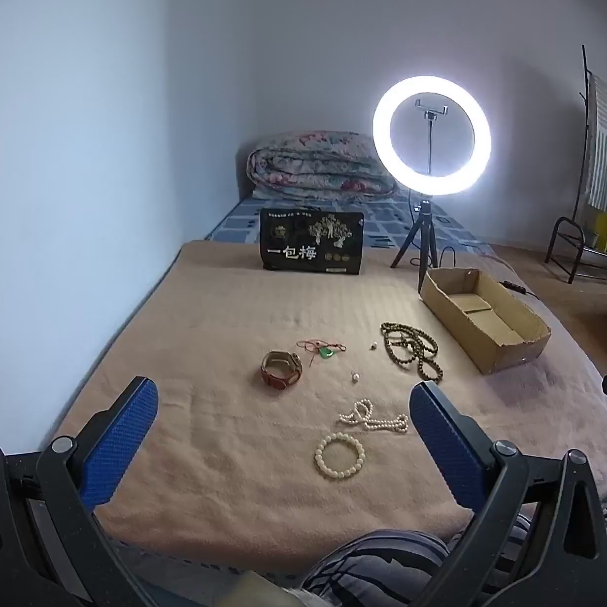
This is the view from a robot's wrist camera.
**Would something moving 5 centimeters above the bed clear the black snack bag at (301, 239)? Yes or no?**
no

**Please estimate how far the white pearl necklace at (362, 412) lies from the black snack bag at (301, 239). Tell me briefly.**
Around 42.0 centimeters.

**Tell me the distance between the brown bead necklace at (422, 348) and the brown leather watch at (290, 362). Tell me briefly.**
About 21.7 centimeters apart.

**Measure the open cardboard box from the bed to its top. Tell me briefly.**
It's 7.2 centimeters tall.

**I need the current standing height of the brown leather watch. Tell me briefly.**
It stands 1.8 centimeters high.

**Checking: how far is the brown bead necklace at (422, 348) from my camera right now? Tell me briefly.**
Roughly 45.0 centimeters from the viewpoint.

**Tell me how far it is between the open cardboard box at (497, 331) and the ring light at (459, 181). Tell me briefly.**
Roughly 32.1 centimeters in a straight line.

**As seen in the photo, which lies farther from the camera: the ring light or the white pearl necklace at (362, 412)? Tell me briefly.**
The ring light sits farther back.

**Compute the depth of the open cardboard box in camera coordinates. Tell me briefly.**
Maybe 48.2 centimeters.

